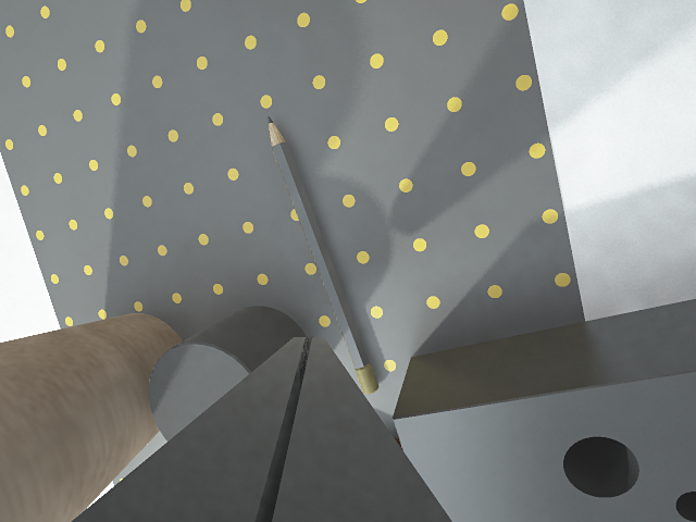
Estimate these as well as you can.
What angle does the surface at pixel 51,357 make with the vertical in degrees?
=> approximately 7 deg
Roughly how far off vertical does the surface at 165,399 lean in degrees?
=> approximately 90 deg
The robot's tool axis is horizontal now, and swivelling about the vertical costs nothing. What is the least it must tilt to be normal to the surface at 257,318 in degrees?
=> approximately 0 deg
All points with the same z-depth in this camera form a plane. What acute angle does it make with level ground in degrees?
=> approximately 19 deg
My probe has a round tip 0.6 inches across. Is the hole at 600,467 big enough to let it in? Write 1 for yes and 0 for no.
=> 1
